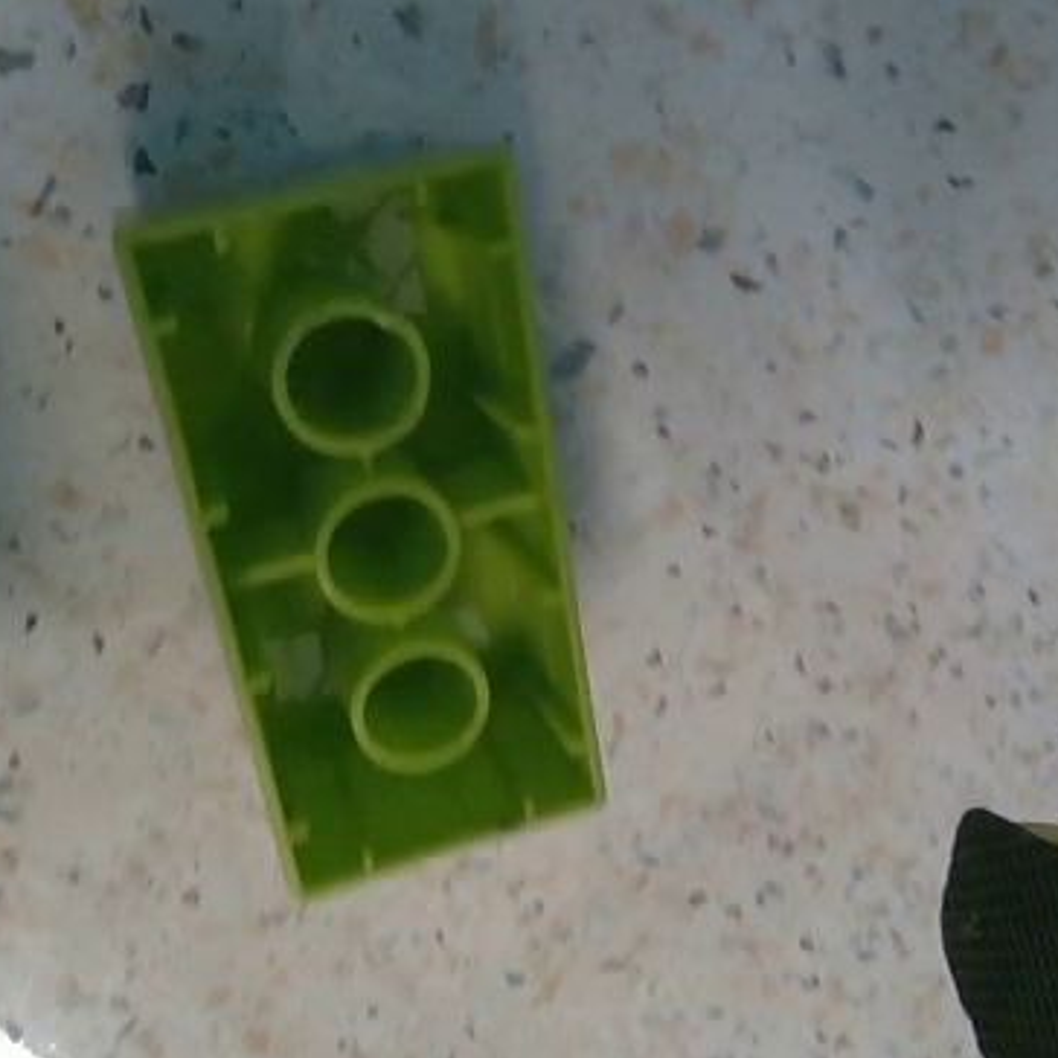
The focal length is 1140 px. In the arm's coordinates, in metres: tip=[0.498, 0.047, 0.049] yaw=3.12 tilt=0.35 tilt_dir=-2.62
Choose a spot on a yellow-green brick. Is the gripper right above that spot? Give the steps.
Yellow-green brick: at (364, 550)
Spot straight below the gripper: (392, 772)
Offset right in the image ≈ -0.001 m
Offset up in the image ≈ 0.021 m
Image right, in the arm's axes = (cos(yaw), sin(yaw)) = (cos(3.12), sin(3.12)) = (-1.000, 0.022)
Image up, in the arm's axes = (-sin(yaw), cos(yaw)) = (-0.022, -1.000)
Move = offset right × image right + offset up × image up = -0.001 × (-1.000, 0.022) + 0.021 × (-0.022, -1.000) = (0.001, -0.021) m
New position = tip + move = (0.498, 0.047) + (0.001, -0.021) = (0.499, 0.026) m
Distance to move = √(0.001² + (-0.021)²) = 0.021 m
Lined up (within 0.02 m)? 0.021 ≥ 0.02, so no
